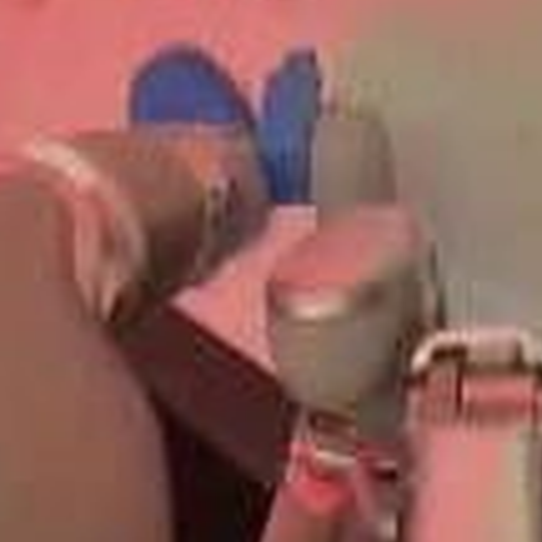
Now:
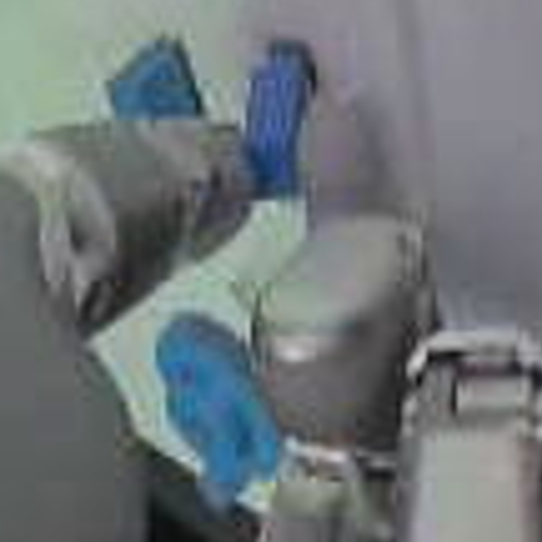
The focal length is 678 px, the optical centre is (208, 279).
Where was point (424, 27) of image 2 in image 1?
out of view
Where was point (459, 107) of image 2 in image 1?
out of view
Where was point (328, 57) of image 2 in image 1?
out of view
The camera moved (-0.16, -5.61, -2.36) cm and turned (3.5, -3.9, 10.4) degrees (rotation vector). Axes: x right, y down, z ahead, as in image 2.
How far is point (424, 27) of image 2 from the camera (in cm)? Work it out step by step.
Same point in image 1: out of view, so can't triangulate
Estimated depth: about 11.9 cm
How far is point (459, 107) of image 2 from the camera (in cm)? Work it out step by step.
Same point in image 1: out of view, so can't triangulate
Estimated depth: about 12.3 cm
